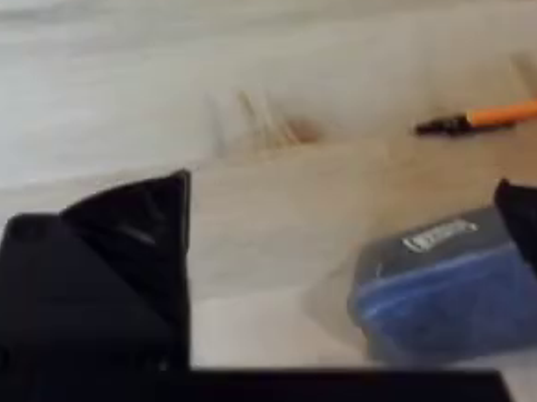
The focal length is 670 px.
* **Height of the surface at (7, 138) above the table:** 0.000 m.
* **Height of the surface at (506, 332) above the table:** 0.059 m.
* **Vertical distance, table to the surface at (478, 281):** 0.075 m.
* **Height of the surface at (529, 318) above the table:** 0.067 m.
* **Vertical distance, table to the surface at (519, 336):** 0.056 m.
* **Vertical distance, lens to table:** 0.408 m.
